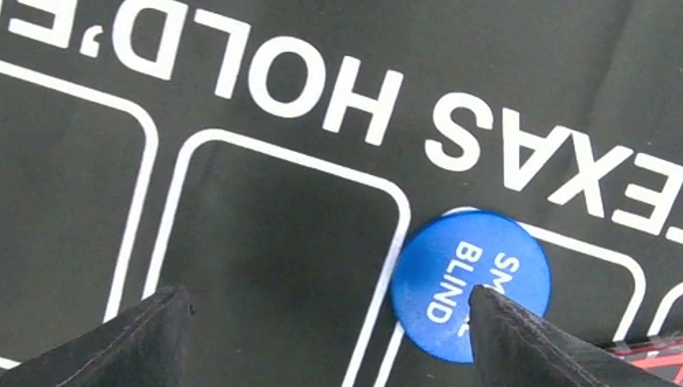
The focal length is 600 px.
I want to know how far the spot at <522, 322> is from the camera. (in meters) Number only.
0.115
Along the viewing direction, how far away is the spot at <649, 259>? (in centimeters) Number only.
18.5
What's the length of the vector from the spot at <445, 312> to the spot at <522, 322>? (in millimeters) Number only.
68
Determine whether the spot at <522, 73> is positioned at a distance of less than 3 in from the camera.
no
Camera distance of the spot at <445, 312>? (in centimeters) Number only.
18.2
